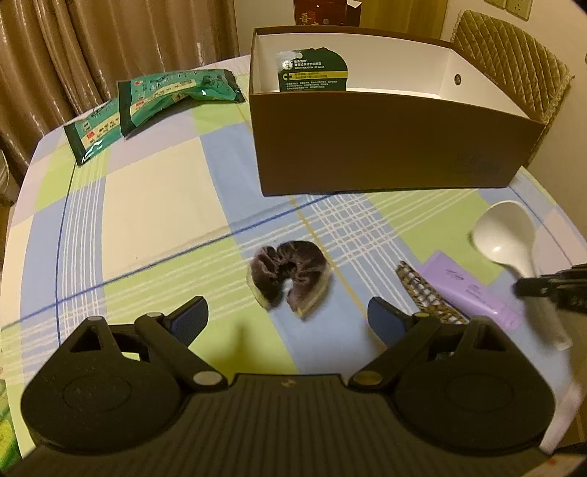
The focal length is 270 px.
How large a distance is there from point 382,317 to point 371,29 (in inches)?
16.65

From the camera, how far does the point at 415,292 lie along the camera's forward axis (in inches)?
8.41

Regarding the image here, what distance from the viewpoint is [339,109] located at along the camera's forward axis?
0.200m

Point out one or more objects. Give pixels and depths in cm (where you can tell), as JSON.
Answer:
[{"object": "lilac tube", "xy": [474, 289], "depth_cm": 19.6}, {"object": "dark velvet scrunchie", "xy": [291, 274]}, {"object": "checked tablecloth", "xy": [154, 204], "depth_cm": 28.5}, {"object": "leopard-pattern hair clip", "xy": [425, 293], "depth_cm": 20.7}, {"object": "green-backed card pack", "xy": [313, 69], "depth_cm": 30.5}]

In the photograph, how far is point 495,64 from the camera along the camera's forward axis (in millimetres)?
531

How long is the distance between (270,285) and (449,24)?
1.066 meters

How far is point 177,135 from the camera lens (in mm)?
356

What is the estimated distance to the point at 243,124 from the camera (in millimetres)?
362

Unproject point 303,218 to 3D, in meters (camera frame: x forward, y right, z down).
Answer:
(0.271, 0.014, -0.015)

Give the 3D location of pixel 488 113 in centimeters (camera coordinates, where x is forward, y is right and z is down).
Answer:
(19.4, 19.4, -11.7)

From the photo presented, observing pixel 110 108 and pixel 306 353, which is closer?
pixel 306 353

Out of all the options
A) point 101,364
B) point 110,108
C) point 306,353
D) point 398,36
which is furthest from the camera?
point 110,108

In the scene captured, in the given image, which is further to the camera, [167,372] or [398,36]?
[398,36]

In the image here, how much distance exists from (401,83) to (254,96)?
1.174ft

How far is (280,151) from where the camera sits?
23.6cm

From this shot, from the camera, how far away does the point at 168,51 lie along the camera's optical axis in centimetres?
103.5

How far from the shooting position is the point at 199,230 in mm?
264

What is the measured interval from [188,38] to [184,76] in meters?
0.986
